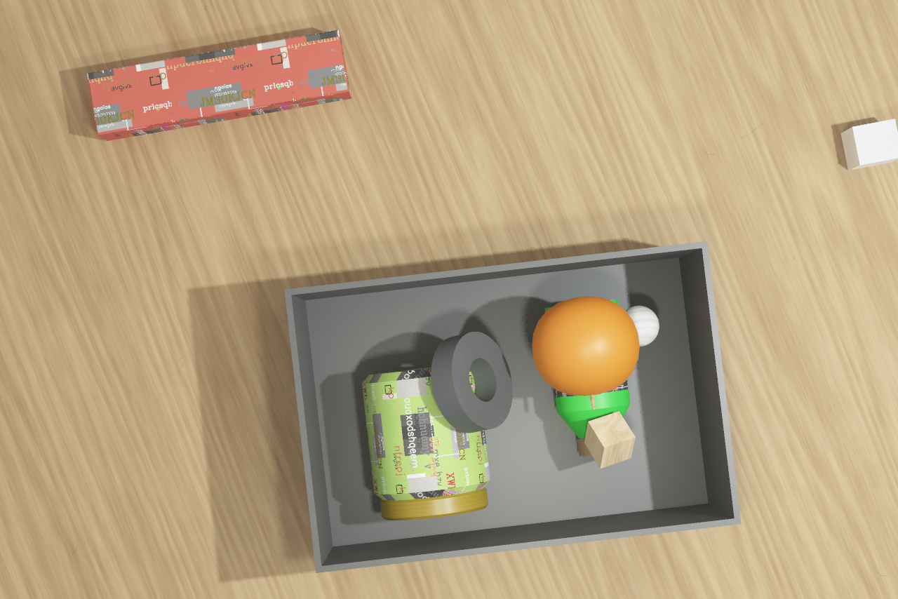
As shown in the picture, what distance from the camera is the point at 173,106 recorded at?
126.3 centimetres

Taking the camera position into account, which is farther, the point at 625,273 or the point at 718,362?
the point at 625,273

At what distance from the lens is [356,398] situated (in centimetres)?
128.9

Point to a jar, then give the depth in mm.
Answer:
(421, 450), 1201 mm

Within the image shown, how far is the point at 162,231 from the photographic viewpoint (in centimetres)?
129.6

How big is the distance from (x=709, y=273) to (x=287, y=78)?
35.1cm

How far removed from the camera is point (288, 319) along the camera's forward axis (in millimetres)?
1174

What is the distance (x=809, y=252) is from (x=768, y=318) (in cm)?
6.0

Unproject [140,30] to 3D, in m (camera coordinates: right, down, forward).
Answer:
(-0.240, -0.210, 1.301)

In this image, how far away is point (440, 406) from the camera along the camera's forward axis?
1.185 meters

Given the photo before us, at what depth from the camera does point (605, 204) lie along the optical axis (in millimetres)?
1297

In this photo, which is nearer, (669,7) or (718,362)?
(718,362)

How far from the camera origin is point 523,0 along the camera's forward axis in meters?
1.302

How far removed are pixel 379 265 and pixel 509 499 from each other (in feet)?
0.680

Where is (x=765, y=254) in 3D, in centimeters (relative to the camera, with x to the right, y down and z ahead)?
(24.6, -3.5, 129.6)

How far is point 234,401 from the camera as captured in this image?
4.239ft

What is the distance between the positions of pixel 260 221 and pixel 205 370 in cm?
12.3

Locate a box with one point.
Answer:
[219, 85]
